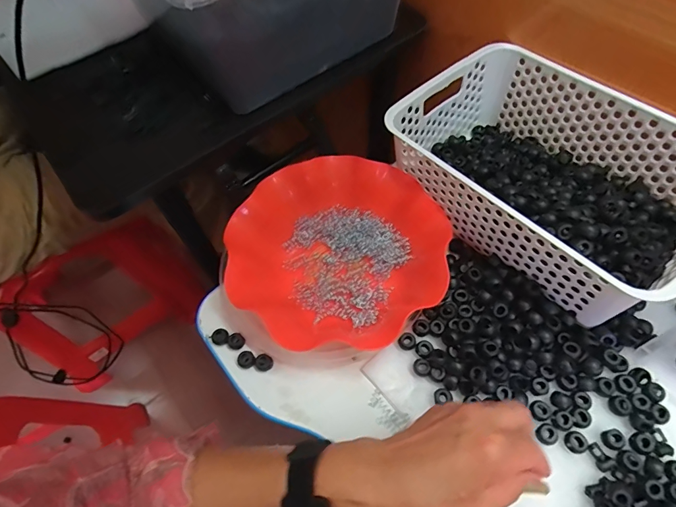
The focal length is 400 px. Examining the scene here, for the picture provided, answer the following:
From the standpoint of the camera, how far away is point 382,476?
0.27 metres

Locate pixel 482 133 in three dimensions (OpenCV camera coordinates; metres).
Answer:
(0.199, -0.165, 0.552)

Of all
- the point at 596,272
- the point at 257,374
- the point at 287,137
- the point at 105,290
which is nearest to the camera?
the point at 596,272

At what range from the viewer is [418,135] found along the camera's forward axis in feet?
1.62

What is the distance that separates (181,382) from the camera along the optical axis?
115.3 cm

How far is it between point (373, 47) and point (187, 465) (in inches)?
19.77

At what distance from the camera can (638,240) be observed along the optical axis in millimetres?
363

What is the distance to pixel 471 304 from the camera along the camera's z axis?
418 millimetres

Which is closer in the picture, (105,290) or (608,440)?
(608,440)

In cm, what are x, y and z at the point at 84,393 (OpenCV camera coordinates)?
(-64.9, 35.8, 102.5)

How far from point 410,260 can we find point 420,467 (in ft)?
0.74

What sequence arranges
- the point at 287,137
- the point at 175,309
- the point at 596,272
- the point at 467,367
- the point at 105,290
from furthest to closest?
the point at 105,290
the point at 175,309
the point at 287,137
the point at 467,367
the point at 596,272

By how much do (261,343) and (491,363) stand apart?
0.754ft

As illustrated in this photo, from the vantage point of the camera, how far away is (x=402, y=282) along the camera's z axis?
436 millimetres

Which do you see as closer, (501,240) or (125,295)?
(501,240)

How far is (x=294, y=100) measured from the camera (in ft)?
1.57

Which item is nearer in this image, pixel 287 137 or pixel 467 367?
pixel 467 367

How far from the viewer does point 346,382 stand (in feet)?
1.33

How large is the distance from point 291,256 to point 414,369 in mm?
188

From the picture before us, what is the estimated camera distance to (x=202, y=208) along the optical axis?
859 mm

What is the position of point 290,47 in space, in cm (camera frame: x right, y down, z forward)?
(-5.3, -22.9, 44.6)

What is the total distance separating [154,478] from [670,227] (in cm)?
51.0

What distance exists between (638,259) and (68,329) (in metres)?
1.32
